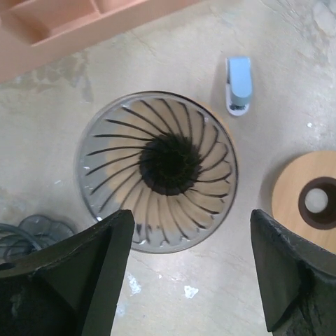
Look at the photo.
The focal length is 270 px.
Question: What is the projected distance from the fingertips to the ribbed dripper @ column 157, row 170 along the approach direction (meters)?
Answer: 0.084 meters

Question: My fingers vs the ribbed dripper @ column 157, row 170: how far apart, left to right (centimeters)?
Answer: left: 3.3 centimeters

